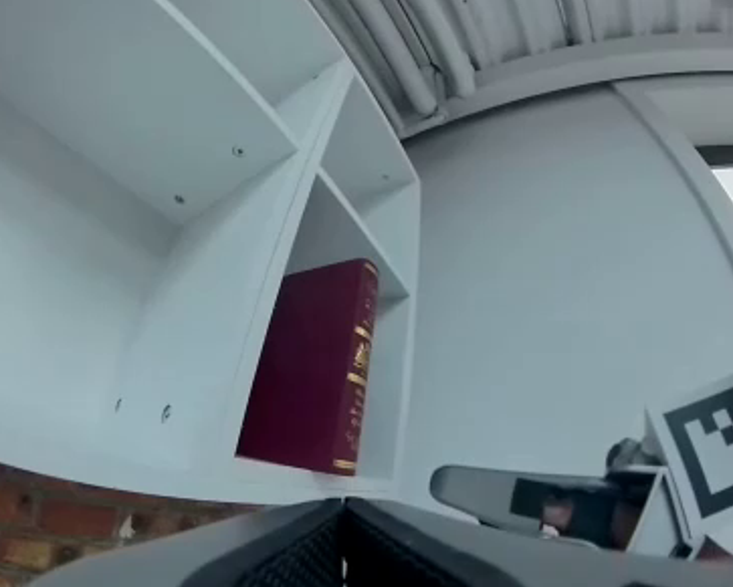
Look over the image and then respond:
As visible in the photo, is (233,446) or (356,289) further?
(356,289)

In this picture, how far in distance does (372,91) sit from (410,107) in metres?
0.176

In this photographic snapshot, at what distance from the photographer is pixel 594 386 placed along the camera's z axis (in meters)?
0.593

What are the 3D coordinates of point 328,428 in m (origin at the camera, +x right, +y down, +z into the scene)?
(-0.033, 0.117, 0.245)

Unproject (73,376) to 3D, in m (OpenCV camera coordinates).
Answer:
(-0.333, 0.080, 0.251)

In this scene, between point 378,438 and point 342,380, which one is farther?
point 378,438

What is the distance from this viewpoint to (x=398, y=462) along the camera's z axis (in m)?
0.368

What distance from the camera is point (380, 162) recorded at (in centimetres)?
64.1

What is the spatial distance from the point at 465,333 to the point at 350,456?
2.092ft

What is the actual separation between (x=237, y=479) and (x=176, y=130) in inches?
13.55

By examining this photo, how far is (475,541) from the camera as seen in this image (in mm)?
61

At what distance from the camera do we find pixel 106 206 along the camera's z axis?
0.323 meters

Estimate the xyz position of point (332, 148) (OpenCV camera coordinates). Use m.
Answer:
(-0.068, -0.305, 0.621)

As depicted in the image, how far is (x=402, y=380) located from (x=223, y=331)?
0.290 m

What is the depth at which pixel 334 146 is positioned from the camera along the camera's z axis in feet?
2.026

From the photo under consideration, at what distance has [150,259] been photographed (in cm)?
36.6

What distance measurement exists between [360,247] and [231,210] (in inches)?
6.86

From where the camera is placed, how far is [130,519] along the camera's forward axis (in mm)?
281

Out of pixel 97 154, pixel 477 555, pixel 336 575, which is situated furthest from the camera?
pixel 97 154

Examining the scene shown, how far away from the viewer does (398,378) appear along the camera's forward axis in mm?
432

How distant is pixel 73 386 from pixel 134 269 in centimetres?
16.8

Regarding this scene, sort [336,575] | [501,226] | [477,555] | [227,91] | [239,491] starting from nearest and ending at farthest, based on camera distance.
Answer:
[477,555] < [336,575] < [239,491] < [227,91] < [501,226]

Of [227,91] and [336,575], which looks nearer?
[336,575]
